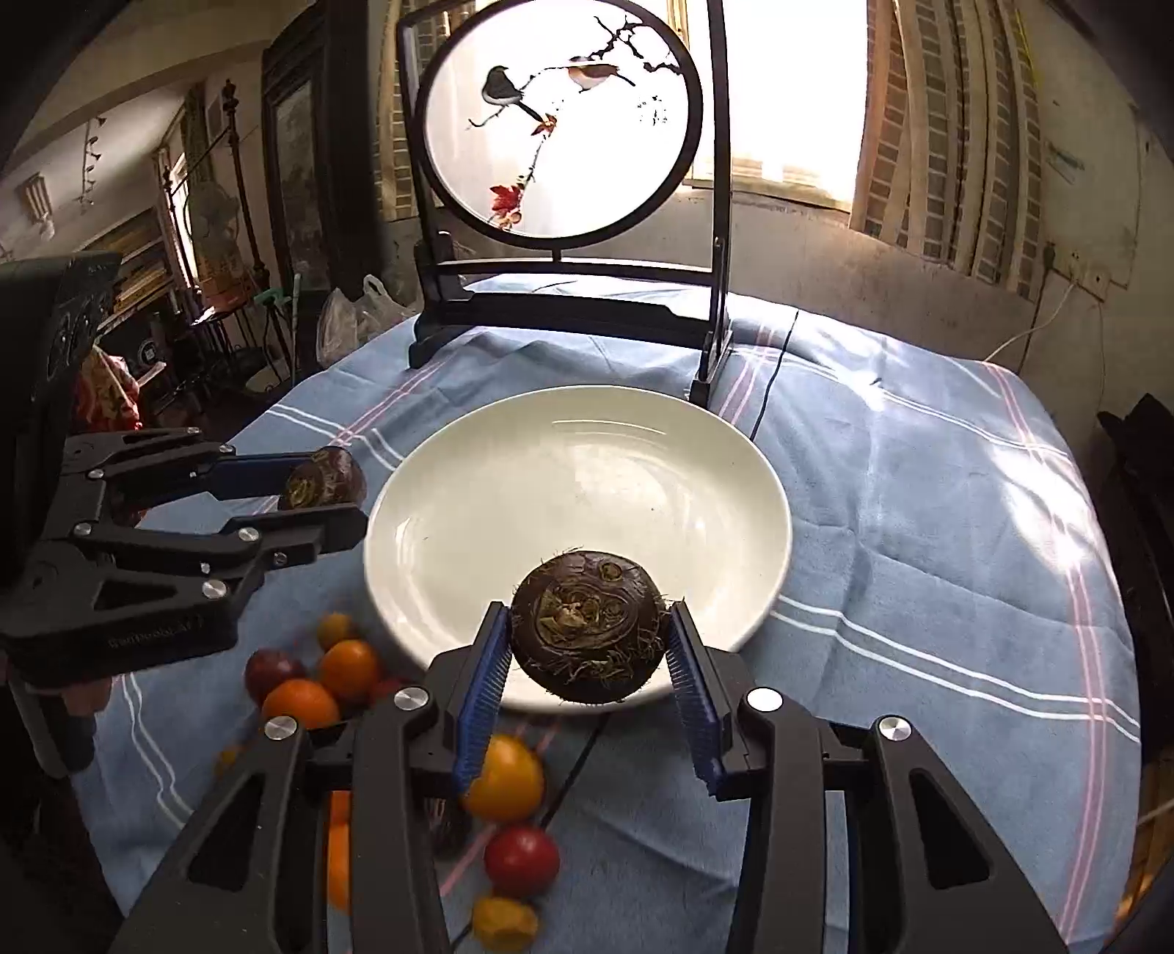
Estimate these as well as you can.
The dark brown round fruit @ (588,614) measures 3.8 cm across.
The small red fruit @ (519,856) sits 13.2 cm from the camera.
